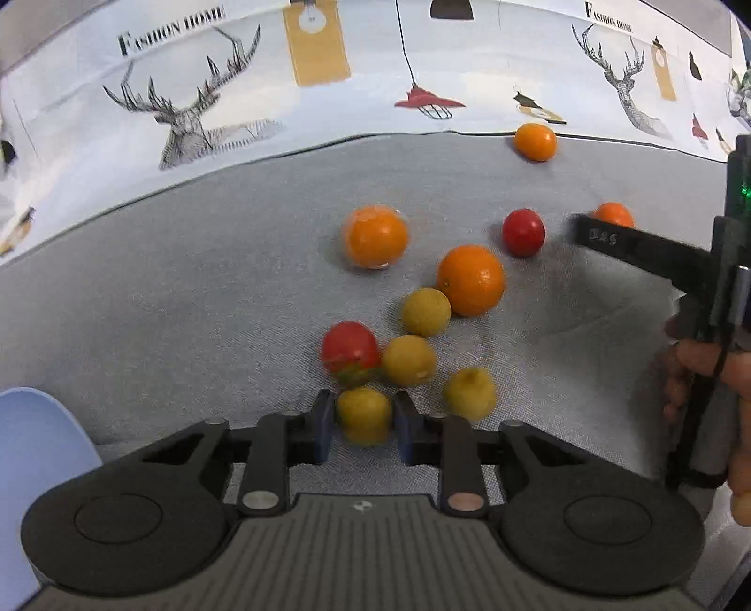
Operator: Can you estimate how wide the wrapped orange actually is?
A. 6.3 cm B. 2.1 cm C. 3.7 cm
Robot: C. 3.7 cm
Operator: Which one is farther, camera-wise: the red tomato or the small yellow fruit?
A. the small yellow fruit B. the red tomato
Robot: B. the red tomato
Operator: Calculate the distance from the red tomato at (349, 353) to the small yellow fruit at (364, 414).
A. 3.5 cm B. 1.3 cm C. 2.2 cm
Robot: A. 3.5 cm
